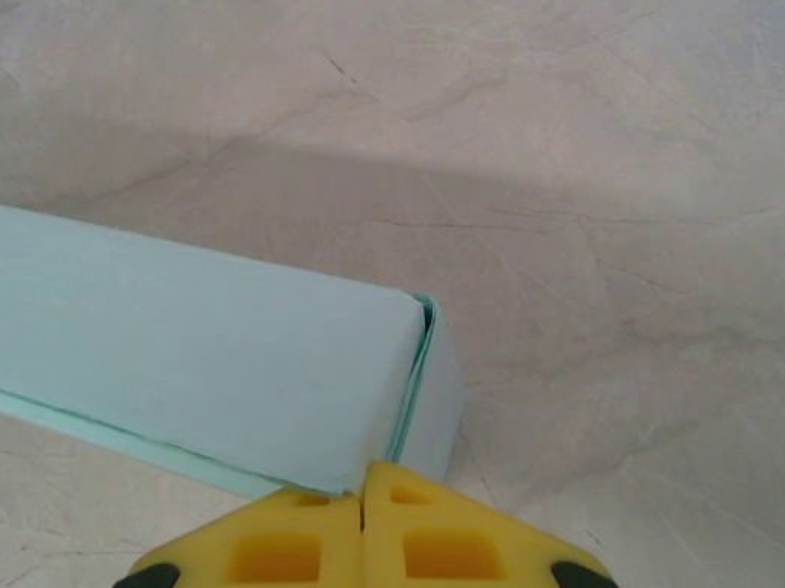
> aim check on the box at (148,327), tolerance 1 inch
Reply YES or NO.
NO
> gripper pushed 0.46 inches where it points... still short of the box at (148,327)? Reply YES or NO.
YES
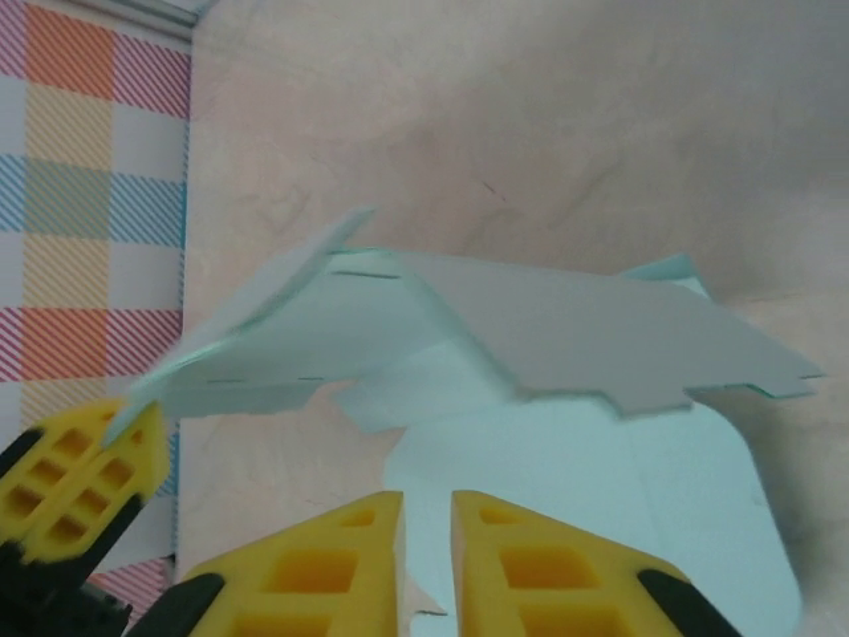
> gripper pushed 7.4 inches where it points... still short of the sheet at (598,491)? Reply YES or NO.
NO
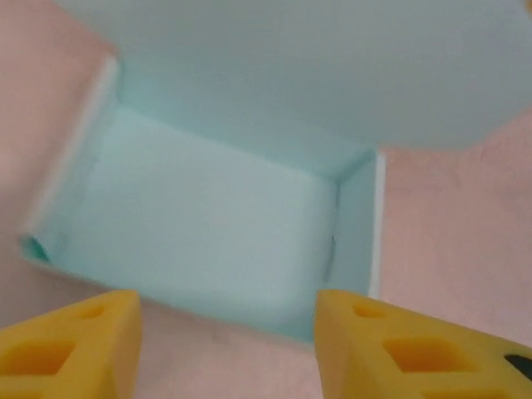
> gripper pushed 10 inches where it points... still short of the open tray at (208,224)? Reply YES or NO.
NO
